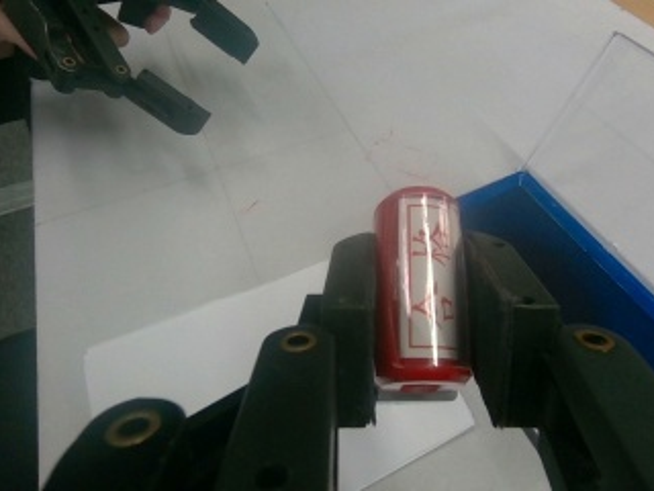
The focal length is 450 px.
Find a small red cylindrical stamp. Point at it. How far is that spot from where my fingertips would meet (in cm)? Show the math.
Where the fingertips would meet: at (414, 270), depth ~ 11.2 cm
Small red cylindrical stamp: at (419, 363), depth ~ 8.5 cm
Ahead = object depth - fingertip depth = 8.5 - 11.2 = -2.7 cm
Right of the fingertips ~ -0.1 cm
Down from the fingertips ~ 1.6 cm
Distance = sqrt(ahead**2 + right**2 + down**2) = sqrt((-2.7)**2 + (-0.1)**2 + 1.6**2) = 3.1 cm
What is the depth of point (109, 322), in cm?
21.9
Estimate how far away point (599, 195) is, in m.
0.263
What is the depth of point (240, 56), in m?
0.299
